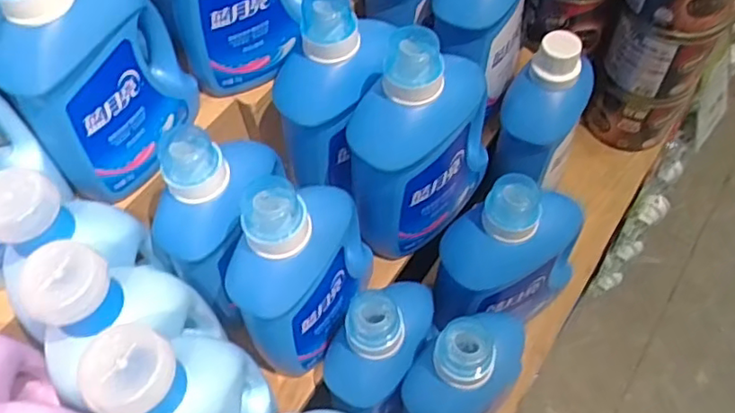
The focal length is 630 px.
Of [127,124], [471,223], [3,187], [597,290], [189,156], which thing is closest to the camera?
[3,187]

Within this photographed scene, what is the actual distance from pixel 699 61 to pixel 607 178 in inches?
8.70

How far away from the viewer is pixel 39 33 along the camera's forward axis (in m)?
0.557

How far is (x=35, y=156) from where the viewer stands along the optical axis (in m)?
0.628

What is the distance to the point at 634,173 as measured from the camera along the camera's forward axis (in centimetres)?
104.5

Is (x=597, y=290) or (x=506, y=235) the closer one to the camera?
(x=506, y=235)

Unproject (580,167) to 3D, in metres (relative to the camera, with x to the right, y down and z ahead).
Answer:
(0.352, -0.064, 1.037)

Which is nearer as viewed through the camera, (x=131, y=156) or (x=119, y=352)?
(x=119, y=352)

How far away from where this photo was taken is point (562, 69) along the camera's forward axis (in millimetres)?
819

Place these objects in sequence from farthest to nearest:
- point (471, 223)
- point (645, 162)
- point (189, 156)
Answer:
point (645, 162) → point (471, 223) → point (189, 156)

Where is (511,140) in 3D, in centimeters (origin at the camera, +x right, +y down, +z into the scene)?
(20.0, -9.2, 87.3)

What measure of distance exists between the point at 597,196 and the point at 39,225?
0.819 metres

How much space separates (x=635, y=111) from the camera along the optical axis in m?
1.024

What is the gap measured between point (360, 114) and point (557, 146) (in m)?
0.325

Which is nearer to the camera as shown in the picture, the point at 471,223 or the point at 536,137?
the point at 471,223

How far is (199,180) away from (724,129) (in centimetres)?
218.8

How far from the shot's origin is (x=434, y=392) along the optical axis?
67.6 centimetres

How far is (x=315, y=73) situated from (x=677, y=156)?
1.111 meters

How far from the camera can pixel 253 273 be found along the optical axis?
0.604 m

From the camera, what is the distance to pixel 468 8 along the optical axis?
78.2 cm

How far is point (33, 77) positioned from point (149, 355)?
11.74 inches

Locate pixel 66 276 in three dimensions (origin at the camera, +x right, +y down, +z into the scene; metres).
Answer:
(-0.223, 0.052, 0.465)

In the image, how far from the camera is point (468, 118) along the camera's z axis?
27.85 inches
